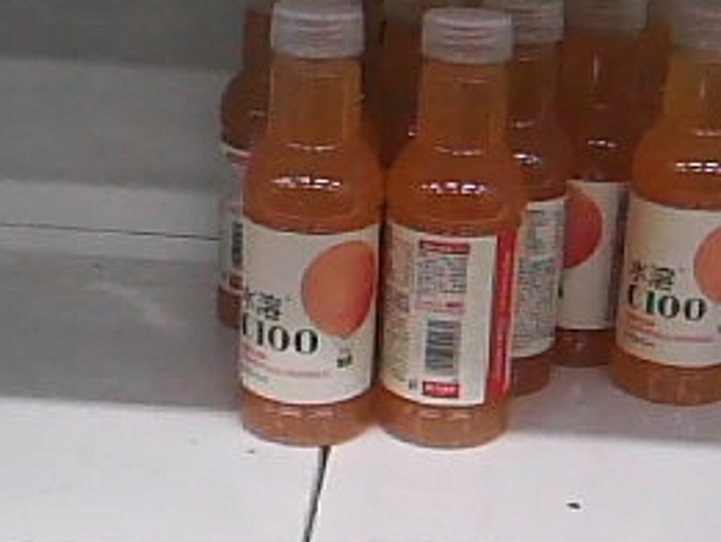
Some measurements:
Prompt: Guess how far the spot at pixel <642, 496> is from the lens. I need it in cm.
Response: 59.8cm

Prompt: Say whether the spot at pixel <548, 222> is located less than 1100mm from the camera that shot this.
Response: yes

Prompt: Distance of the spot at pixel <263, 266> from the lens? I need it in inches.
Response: 23.8in

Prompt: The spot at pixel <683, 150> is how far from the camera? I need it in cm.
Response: 65.4cm

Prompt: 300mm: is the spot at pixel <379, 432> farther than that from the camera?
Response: yes

